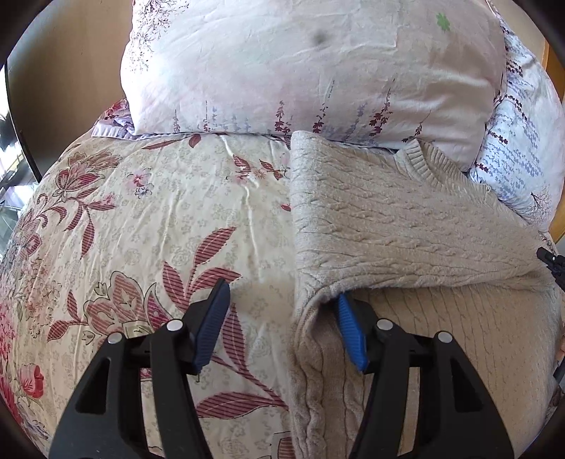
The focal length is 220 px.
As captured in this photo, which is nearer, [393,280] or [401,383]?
[401,383]

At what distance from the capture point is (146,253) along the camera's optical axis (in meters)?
0.134

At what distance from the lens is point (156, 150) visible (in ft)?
0.672

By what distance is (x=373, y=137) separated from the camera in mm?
219

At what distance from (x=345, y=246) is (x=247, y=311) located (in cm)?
7.0

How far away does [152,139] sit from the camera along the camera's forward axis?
0.220m

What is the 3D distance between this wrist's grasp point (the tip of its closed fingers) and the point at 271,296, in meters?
0.008

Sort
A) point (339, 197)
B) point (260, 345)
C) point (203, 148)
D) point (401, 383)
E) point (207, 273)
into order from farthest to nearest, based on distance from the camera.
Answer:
point (203, 148) > point (339, 197) > point (207, 273) > point (260, 345) > point (401, 383)

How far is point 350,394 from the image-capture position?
0.086 meters

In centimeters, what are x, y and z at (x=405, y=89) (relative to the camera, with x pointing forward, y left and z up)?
(15.6, -12.5, 14.2)

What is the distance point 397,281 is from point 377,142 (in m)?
0.179

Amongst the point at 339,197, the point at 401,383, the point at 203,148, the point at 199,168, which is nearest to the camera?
the point at 401,383

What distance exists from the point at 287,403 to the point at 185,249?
0.384 ft

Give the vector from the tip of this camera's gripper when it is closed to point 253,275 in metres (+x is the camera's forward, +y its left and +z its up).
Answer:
(0.003, 0.018, 0.006)

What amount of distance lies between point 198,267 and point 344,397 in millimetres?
117

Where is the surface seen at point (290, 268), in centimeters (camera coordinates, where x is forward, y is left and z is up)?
(13.8, -0.6, -2.4)

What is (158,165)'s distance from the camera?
0.189 metres

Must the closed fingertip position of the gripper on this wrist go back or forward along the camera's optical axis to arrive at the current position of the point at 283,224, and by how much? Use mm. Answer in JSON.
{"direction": "forward", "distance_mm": 27}

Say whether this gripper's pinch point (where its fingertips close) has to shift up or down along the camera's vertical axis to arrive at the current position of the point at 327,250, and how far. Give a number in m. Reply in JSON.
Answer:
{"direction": "up", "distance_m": 0.023}

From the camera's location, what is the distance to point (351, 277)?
112mm

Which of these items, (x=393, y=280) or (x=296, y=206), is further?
(x=296, y=206)

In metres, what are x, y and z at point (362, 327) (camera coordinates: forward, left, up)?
(0.078, -0.033, -0.039)

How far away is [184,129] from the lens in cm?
21.4

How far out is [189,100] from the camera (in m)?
0.179

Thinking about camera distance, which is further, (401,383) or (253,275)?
(253,275)

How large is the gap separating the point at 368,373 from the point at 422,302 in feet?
0.295
